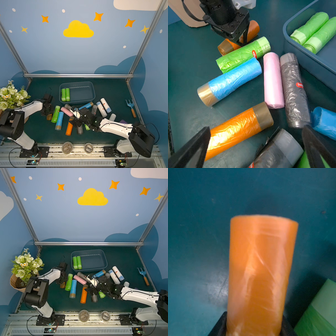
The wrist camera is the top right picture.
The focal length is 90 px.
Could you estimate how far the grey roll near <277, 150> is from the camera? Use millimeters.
154 mm

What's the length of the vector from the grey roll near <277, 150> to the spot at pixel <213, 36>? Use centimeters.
39 cm

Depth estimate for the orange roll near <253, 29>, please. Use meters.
0.29 m

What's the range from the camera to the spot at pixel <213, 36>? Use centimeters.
36 cm

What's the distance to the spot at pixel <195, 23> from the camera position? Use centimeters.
37 cm

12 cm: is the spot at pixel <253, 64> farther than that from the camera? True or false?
True

